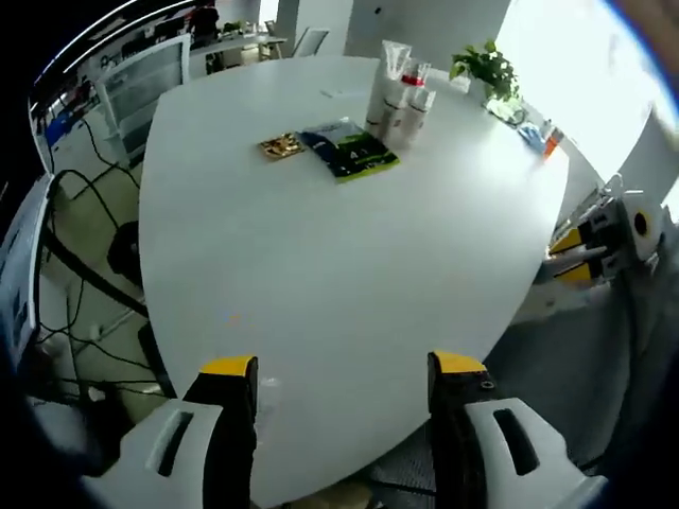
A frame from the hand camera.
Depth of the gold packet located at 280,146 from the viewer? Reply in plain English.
The estimated depth of the gold packet located at 280,146 from the camera is 12.4 inches.
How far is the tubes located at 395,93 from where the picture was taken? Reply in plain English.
The depth of the tubes located at 395,93 is 10.6 inches.
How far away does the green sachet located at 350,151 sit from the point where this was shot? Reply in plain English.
Judging by eye, the green sachet located at 350,151 is 12.8 inches from the camera.
